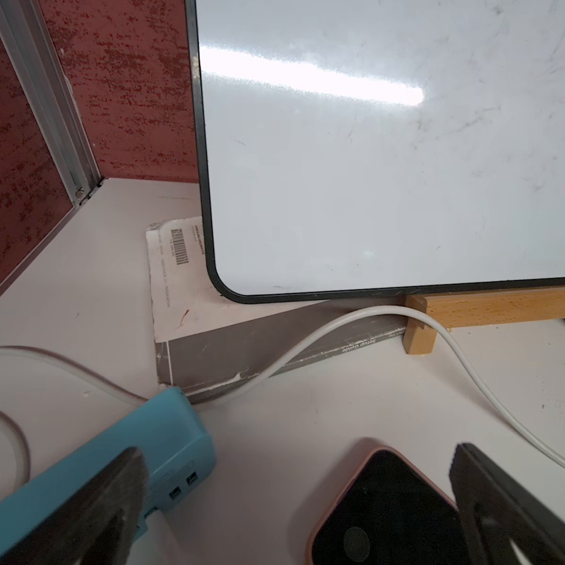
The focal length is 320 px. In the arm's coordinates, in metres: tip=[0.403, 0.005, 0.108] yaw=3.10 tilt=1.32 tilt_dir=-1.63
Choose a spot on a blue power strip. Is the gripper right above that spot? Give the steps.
Blue power strip: pixel (162, 428)
Where the gripper would land: (284, 543)
Gap right in the picture ≈ -0.061 m
Gap up in the picture ≈ 0.030 m
Picture right, in the arm's axes = (cos(yaw), sin(yaw)) = (cos(3.10), sin(3.10)) = (-0.999, 0.042)
Picture up, in the arm's axes = (-sin(yaw), cos(yaw)) = (-0.042, -0.999)
Move = gap right * picture right + gap up * picture up = -0.061 * (-0.999, 0.042) + 0.030 * (-0.042, -0.999) = (0.060, -0.033) m
New position = tip + move = (0.403, 0.005) + (0.060, -0.033) = (0.463, -0.028) m
Distance to move = sqrt(0.060^2 + (-0.033)^2) = 0.068 m
Lined up (within 0.02 m)? 0.068 >= 0.02, so no
